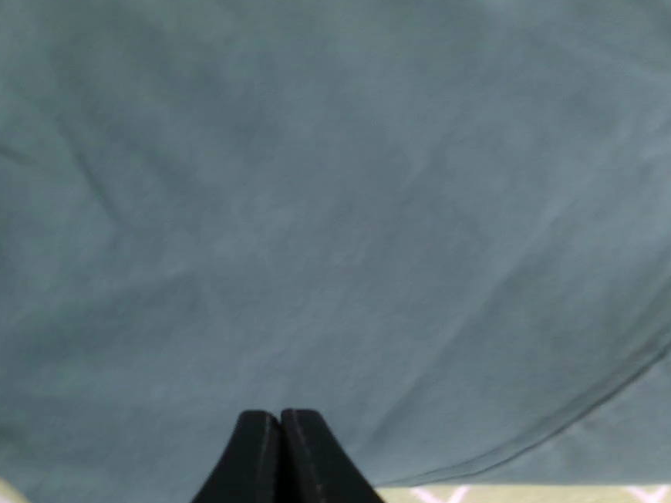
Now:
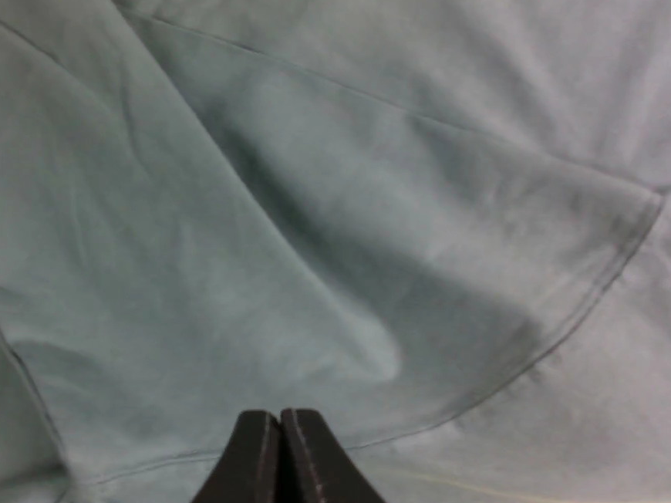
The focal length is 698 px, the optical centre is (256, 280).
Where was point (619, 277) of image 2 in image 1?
out of view
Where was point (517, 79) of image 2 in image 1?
out of view
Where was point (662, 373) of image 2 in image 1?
out of view
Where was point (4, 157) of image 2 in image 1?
out of view
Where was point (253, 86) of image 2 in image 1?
out of view
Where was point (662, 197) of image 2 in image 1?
out of view
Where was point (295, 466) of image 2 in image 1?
on the gripper
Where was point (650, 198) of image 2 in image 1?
out of view
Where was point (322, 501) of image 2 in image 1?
on the gripper
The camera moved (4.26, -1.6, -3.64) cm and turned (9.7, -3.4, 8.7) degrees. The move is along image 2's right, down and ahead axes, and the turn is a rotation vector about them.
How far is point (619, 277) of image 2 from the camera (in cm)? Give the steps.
Same point in image 1: out of view, so can't triangulate
Depth ≈ 24.1 cm
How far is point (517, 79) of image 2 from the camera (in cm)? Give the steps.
Same point in image 1: out of view, so can't triangulate
Depth ≈ 25.7 cm
